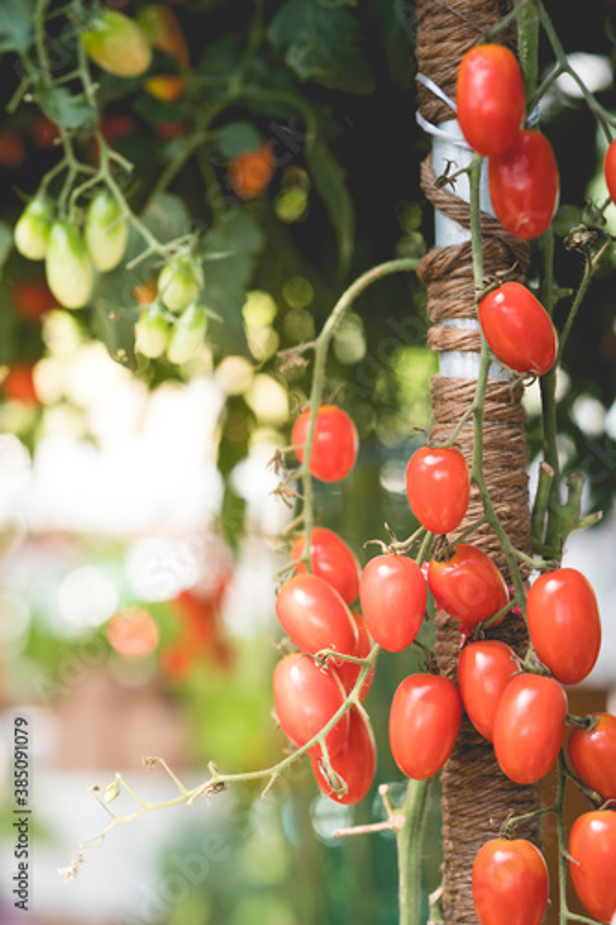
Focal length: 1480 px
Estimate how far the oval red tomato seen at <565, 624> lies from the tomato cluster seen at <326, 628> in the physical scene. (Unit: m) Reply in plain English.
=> The 3D distance between the tomato cluster seen at <326, 628> and the oval red tomato seen at <565, 624> comes to 0.090 meters.
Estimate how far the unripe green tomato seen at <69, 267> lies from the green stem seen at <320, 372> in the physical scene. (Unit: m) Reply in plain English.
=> The 3D distance between the green stem seen at <320, 372> and the unripe green tomato seen at <69, 267> comes to 0.149 meters.
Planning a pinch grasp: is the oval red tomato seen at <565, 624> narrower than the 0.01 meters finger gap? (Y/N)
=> N.
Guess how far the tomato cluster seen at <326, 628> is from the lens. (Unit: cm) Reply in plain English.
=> Along the camera's viewing axis, the tomato cluster seen at <326, 628> is 53.7 centimeters out.
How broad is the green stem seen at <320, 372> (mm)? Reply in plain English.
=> A gripper closing on the green stem seen at <320, 372> needs an opening of about 3 millimeters.
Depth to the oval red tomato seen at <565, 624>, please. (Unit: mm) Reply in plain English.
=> Seen from the camera, the oval red tomato seen at <565, 624> lies at a depth of 493 millimeters.
